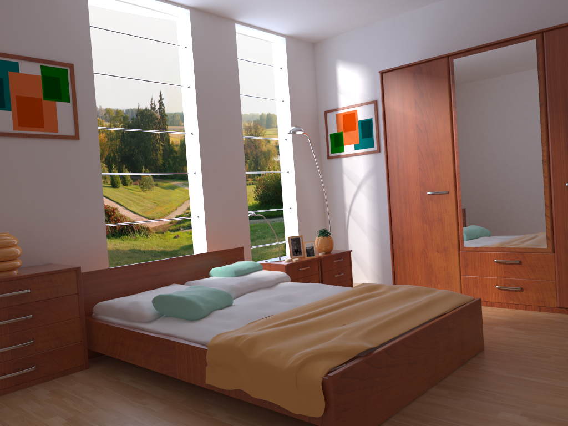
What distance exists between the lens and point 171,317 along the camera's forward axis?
274 cm

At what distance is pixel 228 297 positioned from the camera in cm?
301

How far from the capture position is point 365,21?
4745mm

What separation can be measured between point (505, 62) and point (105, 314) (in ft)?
10.7

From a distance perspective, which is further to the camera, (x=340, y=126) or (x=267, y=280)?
(x=340, y=126)

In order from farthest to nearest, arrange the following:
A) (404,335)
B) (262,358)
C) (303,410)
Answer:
(404,335)
(262,358)
(303,410)

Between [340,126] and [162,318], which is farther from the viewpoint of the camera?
[340,126]

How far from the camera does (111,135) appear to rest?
19.0 feet

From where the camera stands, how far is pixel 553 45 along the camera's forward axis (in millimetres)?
3378

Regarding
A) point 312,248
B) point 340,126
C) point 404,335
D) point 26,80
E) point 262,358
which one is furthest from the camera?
point 340,126

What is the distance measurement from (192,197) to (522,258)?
267 cm

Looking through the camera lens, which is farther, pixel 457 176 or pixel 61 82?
pixel 457 176

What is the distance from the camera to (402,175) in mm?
4210

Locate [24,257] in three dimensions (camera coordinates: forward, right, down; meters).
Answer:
(3.10, -1.63, 0.28)

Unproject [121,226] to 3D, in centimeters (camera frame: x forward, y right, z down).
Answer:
(584, -193, 15)

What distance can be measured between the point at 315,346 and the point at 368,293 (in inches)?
39.5

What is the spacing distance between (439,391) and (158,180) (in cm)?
465

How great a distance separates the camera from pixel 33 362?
2.73 m

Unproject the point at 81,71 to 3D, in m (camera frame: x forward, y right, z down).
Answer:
(3.41, -1.40, -0.98)

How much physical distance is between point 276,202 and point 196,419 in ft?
16.2

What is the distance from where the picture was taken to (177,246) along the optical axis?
6.27m

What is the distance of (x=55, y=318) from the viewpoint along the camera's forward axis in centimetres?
283

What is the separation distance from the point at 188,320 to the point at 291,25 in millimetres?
3179
